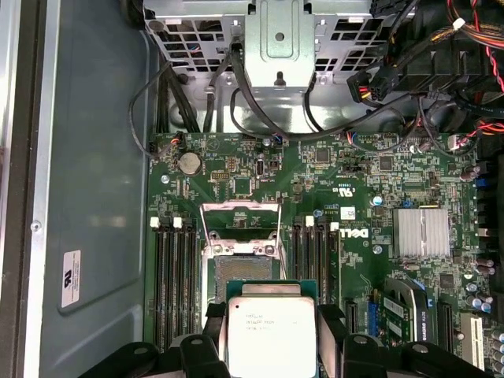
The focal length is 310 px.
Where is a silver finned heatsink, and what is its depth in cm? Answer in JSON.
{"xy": [423, 233], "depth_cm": 27.2}
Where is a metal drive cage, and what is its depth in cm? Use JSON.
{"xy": [279, 48], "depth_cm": 21.3}
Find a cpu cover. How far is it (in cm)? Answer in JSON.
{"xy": [240, 207], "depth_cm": 28.6}
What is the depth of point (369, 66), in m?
0.275
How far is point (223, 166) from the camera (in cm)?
29.1
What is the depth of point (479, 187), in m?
0.278
